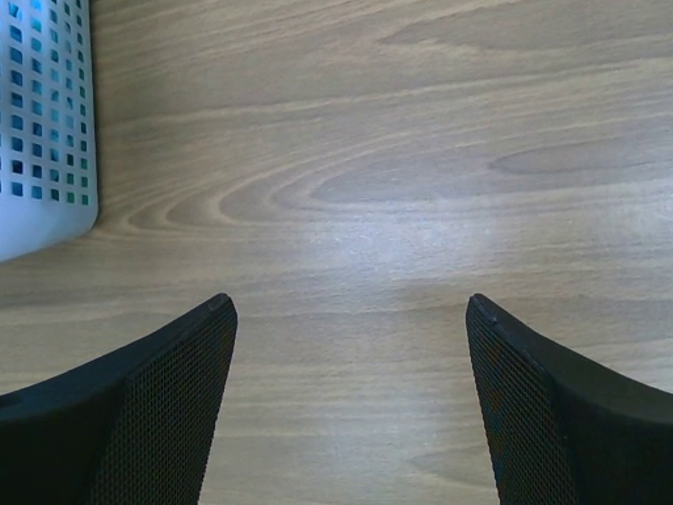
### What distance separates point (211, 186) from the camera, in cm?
30.2 cm.

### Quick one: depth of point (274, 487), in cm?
29.2 cm.

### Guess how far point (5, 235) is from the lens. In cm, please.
24.3 cm.

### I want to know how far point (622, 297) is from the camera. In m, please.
0.232 m.

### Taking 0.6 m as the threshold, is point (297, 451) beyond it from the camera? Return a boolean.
False

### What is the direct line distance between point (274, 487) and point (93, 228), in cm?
19.2 cm.

